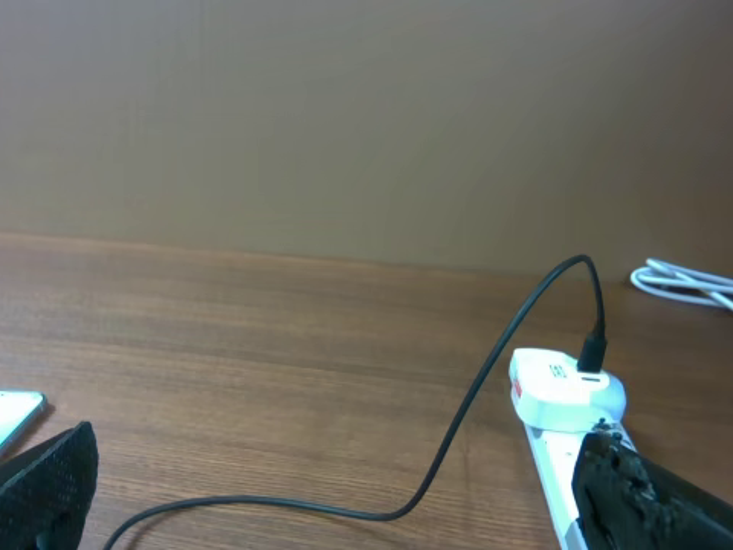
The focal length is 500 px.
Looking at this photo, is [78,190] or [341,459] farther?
[78,190]

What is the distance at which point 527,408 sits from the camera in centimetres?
34.5

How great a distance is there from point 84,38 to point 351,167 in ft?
1.103

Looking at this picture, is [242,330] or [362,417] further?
[242,330]

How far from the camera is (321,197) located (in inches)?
24.00

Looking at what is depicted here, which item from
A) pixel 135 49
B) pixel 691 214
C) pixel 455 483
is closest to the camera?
pixel 455 483

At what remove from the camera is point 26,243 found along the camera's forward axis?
2.013ft

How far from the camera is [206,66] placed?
0.547m

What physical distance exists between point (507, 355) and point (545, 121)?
0.272 metres

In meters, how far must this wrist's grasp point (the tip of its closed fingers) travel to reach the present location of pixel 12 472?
0.053

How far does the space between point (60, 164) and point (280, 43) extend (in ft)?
1.059

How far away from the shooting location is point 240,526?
0.282 meters

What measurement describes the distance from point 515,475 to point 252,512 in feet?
0.568

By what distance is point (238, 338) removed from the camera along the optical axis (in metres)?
0.458

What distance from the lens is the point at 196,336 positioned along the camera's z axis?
0.455 meters

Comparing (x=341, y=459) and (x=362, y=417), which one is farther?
(x=362, y=417)

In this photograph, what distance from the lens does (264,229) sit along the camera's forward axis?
0.631m

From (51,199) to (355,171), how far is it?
0.402 meters

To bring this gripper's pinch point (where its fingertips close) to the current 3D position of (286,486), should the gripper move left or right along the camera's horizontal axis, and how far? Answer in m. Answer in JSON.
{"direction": "left", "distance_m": 0.045}

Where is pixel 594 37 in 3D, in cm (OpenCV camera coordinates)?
(23.6, -24.6, 52.3)

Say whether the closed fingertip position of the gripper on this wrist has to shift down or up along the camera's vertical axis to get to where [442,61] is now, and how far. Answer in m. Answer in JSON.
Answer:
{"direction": "up", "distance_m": 0.264}

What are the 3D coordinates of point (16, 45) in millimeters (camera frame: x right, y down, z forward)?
(-405, -266, 543)

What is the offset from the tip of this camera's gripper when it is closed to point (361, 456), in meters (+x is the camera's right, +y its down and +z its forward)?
(0.002, 0.089, 0.245)

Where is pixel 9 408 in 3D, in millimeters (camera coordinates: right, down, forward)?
(-256, 96, 338)

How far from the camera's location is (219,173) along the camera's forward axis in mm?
601

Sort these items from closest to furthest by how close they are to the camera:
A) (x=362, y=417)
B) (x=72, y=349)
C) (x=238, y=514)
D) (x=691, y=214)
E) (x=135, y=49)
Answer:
1. (x=238, y=514)
2. (x=362, y=417)
3. (x=72, y=349)
4. (x=135, y=49)
5. (x=691, y=214)

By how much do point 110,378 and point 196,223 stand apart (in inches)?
11.20
